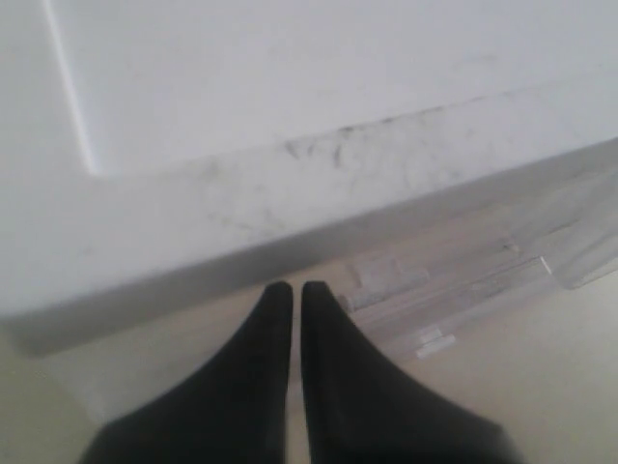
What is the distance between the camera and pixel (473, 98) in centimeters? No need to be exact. 9 centimeters
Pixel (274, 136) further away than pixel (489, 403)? nope
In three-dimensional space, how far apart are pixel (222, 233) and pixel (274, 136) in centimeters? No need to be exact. 2 centimeters
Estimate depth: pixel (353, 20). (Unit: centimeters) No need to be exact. 10 centimeters
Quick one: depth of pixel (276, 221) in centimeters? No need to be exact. 7 centimeters
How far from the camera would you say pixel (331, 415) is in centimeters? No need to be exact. 6 centimeters
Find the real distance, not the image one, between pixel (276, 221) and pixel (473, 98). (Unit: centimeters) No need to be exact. 5 centimeters
